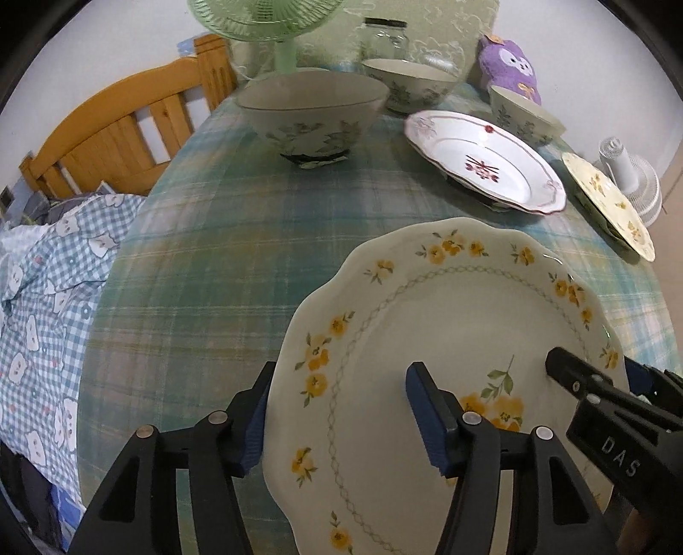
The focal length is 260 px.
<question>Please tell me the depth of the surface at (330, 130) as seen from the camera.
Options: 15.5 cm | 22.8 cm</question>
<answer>15.5 cm</answer>
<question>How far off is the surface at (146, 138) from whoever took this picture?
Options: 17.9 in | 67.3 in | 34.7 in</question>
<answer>17.9 in</answer>
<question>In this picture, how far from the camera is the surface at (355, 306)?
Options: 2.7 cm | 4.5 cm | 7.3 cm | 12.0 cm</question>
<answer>12.0 cm</answer>
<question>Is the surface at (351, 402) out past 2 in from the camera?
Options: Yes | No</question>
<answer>Yes</answer>
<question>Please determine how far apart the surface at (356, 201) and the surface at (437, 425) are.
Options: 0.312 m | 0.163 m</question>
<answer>0.163 m</answer>
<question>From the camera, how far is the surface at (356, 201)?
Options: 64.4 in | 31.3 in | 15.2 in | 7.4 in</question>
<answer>7.4 in</answer>
